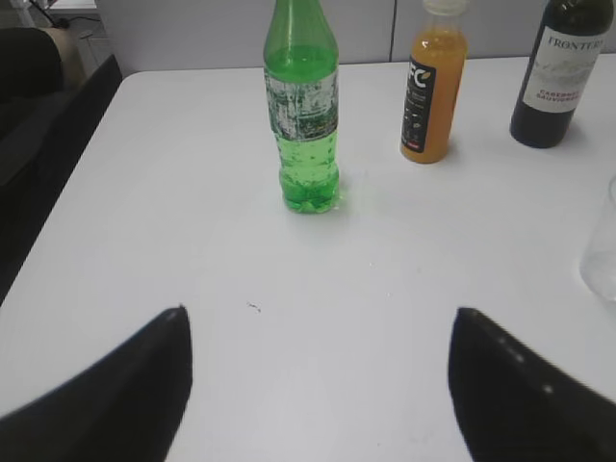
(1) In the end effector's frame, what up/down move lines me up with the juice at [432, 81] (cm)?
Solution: 3.8 centimetres up.
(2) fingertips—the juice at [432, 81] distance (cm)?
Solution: ~36.1 centimetres.
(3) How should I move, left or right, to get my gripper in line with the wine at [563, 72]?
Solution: Right.
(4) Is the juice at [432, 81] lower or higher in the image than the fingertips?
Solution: Higher.
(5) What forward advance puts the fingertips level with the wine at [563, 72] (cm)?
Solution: ~36.1 centimetres.
